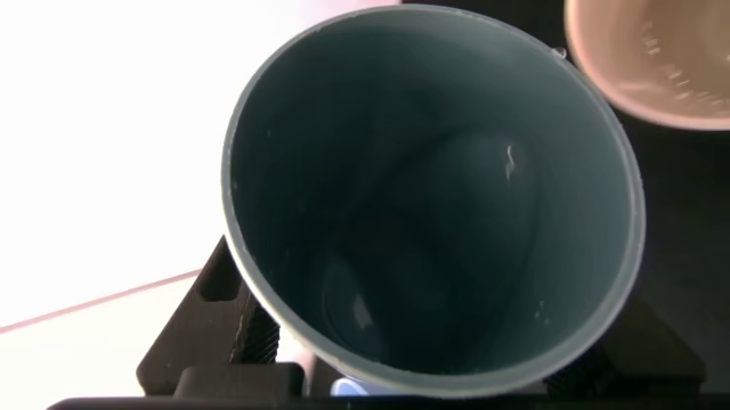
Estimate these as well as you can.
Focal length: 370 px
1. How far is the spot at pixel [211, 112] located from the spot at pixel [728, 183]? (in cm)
37.0
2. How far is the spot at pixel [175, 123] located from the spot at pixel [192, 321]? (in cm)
33.0
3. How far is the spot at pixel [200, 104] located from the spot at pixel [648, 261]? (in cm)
36.1
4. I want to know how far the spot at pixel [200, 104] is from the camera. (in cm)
34.8
